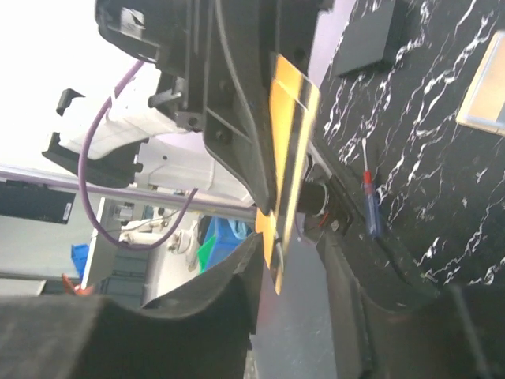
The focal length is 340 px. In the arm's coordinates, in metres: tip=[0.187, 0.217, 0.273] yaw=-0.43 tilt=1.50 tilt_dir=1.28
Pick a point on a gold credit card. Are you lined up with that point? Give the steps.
Gold credit card: at (294, 92)
Going straight down, the gripper lands at: (280, 233)
Error right in the image ~ 0.042 m
Error up in the image ~ 0.039 m
Image right, in the arm's axes = (cos(yaw), sin(yaw)) = (cos(-0.43), sin(-0.43)) = (0.909, -0.417)
Image up, in the arm's axes = (-sin(yaw), cos(yaw)) = (0.417, 0.909)
Move = error right * image right + error up * image up = 0.042 * (0.909, -0.417) + 0.039 * (0.417, 0.909) = (0.054, 0.018) m
Target = tip + move = (0.187, 0.217) + (0.054, 0.018) = (0.241, 0.235) m
Length of the move = sqrt(0.054**2 + 0.018**2) = 0.057 m
Lined up (within 0.02 m)? 0.057 >= 0.02, so no
